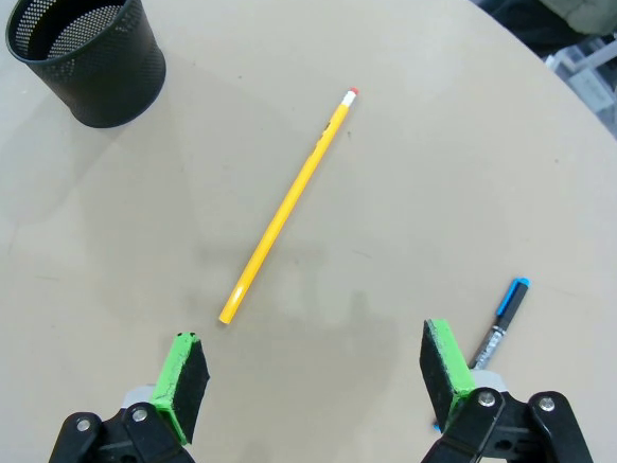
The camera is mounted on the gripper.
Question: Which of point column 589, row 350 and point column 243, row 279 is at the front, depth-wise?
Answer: Point column 243, row 279

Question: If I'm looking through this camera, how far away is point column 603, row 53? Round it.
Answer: 112 centimetres

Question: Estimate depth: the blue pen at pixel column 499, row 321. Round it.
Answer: 26 centimetres

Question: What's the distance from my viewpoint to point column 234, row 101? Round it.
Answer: 26 centimetres

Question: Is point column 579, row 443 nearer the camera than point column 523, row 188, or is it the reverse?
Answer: Point column 579, row 443

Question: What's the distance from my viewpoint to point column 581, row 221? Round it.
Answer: 29 centimetres

